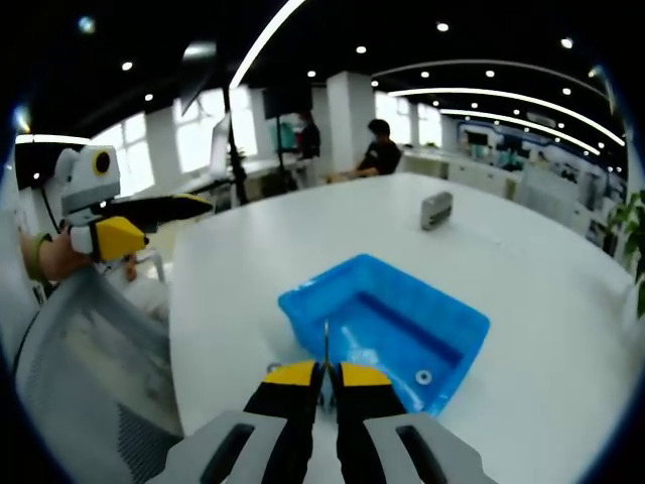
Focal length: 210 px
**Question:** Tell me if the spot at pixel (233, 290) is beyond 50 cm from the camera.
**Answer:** Nope.

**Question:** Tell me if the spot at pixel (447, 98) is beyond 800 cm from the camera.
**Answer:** Nope.

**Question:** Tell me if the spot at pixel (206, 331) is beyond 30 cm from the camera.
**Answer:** Nope.

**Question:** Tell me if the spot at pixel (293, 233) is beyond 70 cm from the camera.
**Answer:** Nope.

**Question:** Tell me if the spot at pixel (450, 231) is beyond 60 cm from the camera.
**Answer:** Nope.

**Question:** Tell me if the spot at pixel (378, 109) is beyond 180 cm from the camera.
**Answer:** Yep.

